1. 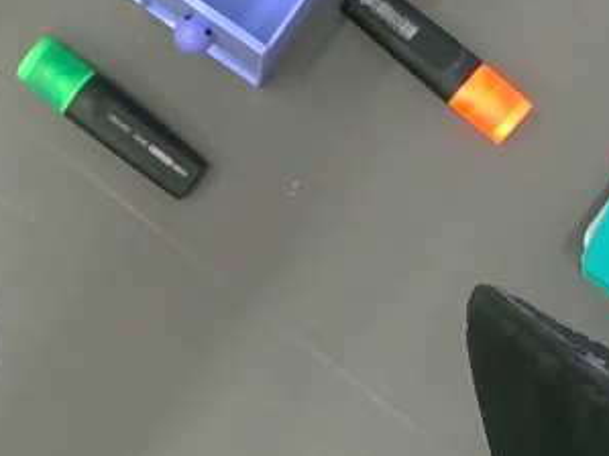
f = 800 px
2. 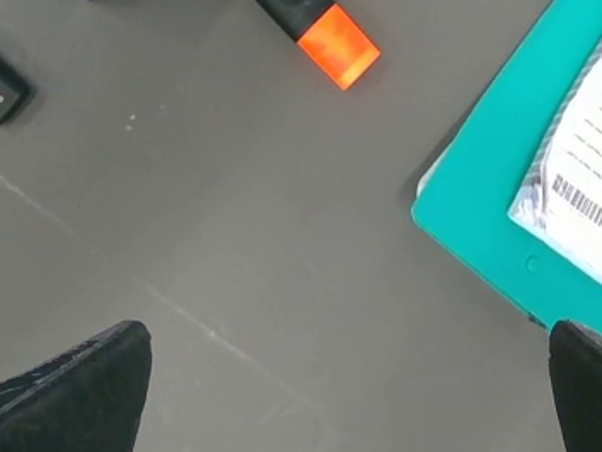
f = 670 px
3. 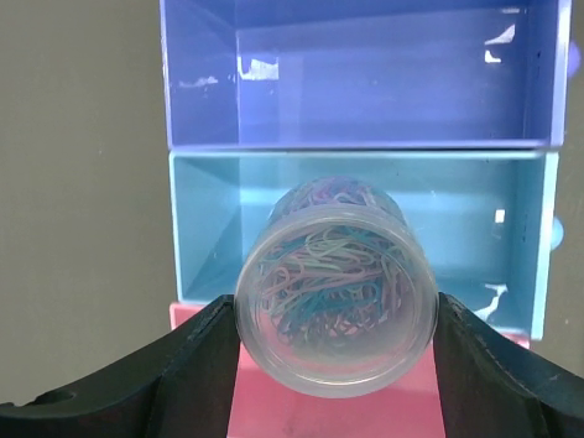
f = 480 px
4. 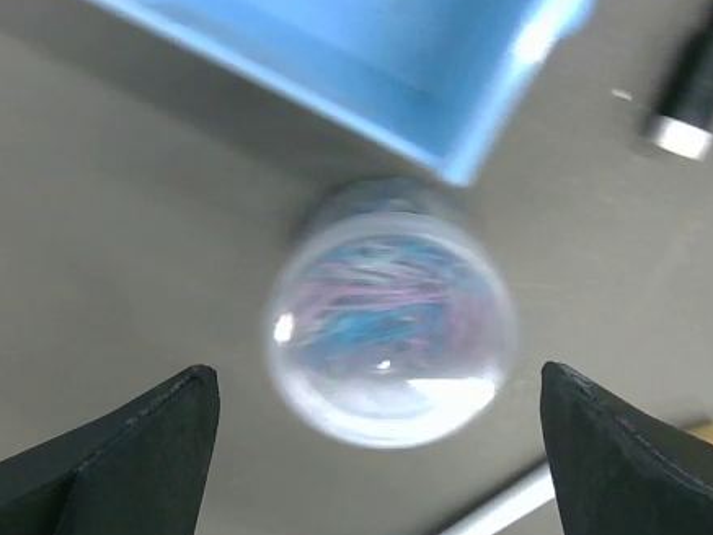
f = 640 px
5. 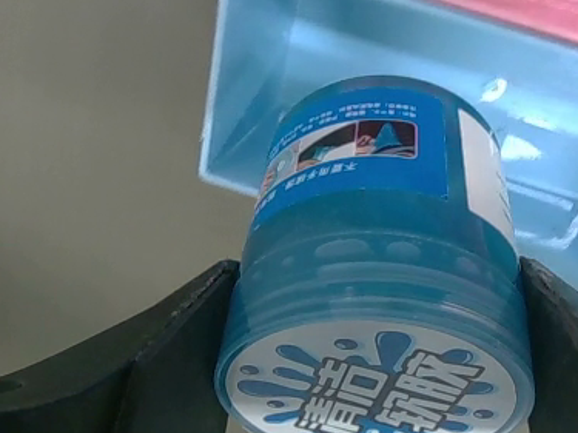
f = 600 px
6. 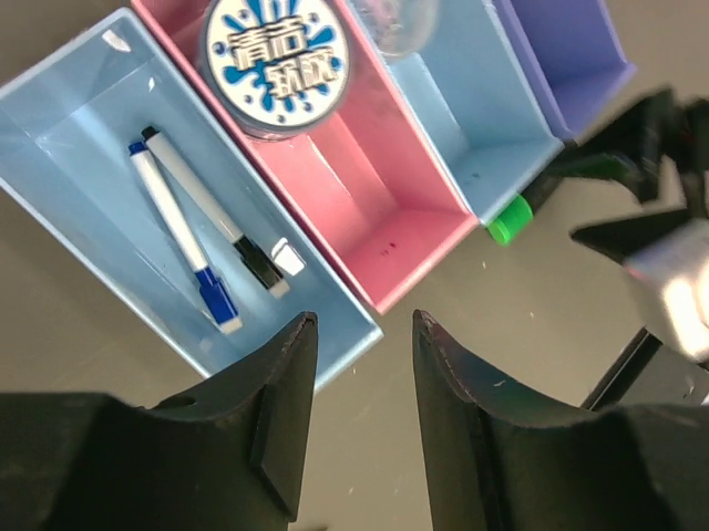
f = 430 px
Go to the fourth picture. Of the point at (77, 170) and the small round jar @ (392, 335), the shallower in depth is the small round jar @ (392, 335).
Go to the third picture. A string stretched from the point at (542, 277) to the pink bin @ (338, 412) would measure 139 mm.
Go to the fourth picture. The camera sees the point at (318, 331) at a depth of 157 mm.
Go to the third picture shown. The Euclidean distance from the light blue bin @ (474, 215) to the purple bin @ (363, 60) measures 103 mm.
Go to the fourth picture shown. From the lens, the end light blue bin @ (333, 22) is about 173 mm away.
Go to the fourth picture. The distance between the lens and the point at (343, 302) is 154 mm.
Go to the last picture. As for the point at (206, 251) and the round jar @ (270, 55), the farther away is the point at (206, 251).
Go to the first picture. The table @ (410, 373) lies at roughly 407 mm from the camera.
